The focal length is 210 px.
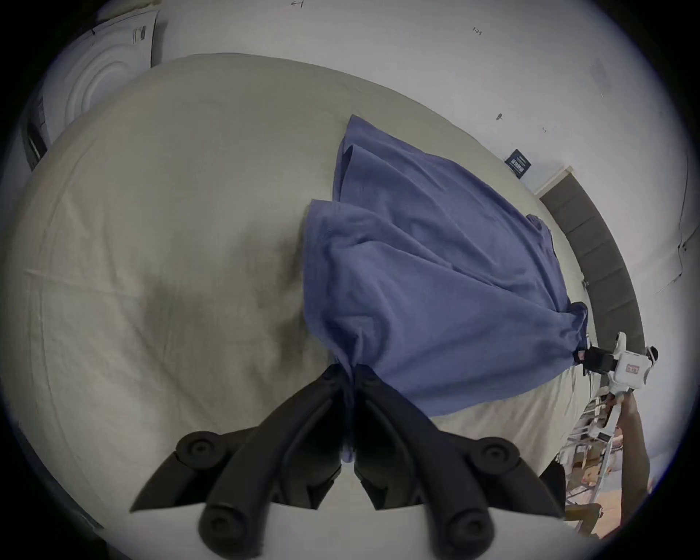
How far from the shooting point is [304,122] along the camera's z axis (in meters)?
0.21

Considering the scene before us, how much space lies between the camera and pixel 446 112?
0.65 m

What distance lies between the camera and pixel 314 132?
209 millimetres

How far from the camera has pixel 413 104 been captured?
535 millimetres

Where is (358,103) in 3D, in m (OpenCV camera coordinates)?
(0.016, -0.342, 0.302)

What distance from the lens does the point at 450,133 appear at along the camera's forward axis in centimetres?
47.5

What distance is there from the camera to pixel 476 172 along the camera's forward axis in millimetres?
369

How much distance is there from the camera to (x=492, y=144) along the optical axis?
2.403 feet

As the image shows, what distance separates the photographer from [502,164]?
675 mm

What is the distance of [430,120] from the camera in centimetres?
47.1

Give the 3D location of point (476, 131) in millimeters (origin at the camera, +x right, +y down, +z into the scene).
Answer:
(603, -716, 698)
